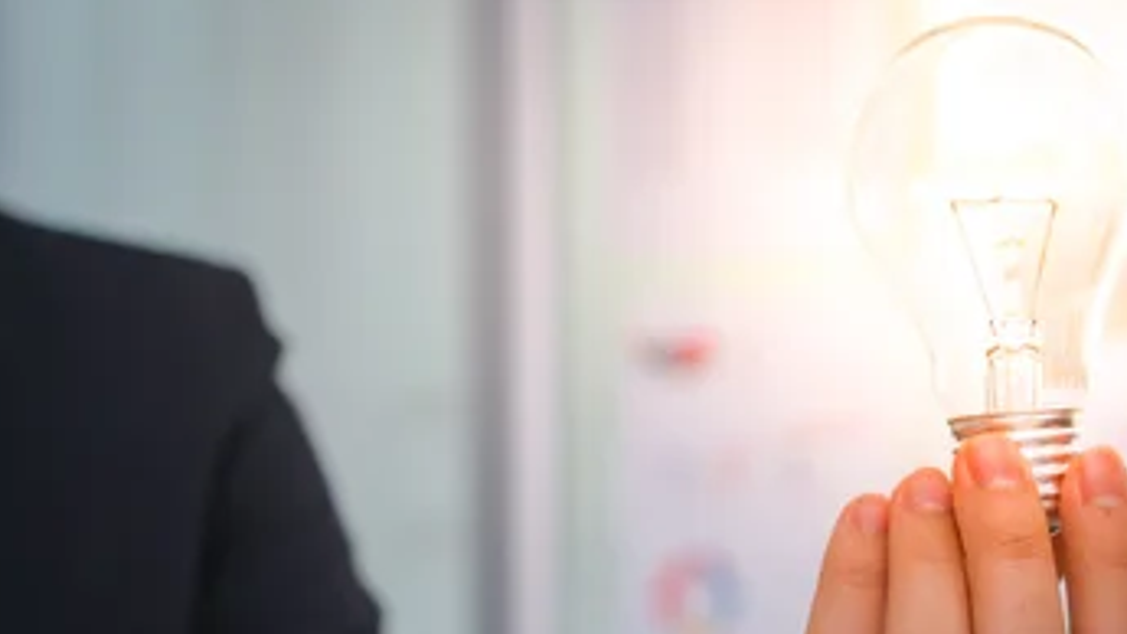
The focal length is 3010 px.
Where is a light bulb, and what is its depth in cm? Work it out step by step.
Pixel: (997, 220)
Opposite edges: (978, 17), (1056, 521)
Apparent span = √((1056 − 978)² + (521 − 17)²) = 510 px
Real span ≈ 11.4 cm
Distance from the camera = focal length × real span / apparent span = 3010 × 11.4 / 510 = 67.3 cm
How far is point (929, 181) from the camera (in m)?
0.677
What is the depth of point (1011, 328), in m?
0.645
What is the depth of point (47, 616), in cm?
90.9
